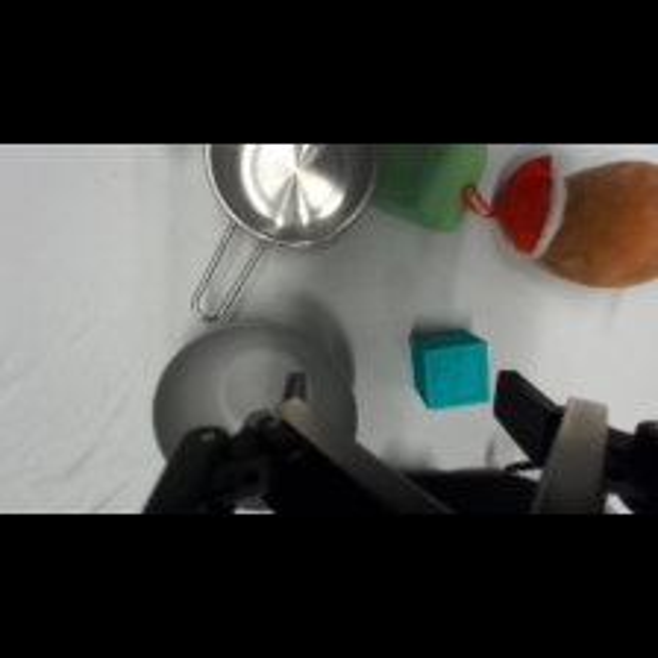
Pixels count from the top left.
What's the camera's distance to pixel column 227, row 330? Close to 299 mm.
In three-dimensional space, how far apart are pixel column 227, row 330 and pixel column 130, row 398? roughly 145 mm
From the camera's point of view, is pixel column 257, row 230 more than 200 mm away? Write 1 for yes and 0 for no. 1
i need the depth for pixel column 521, row 236 Close to 300 mm.
I'd like the distance from the camera to pixel column 130, row 398. Depth: 357 mm.
Estimate the real-world distance between pixel column 304, row 277 and pixel column 591, row 227. Roughly 233 mm.
How far is pixel column 24, row 262 from me, looking through this camera? 329 mm.
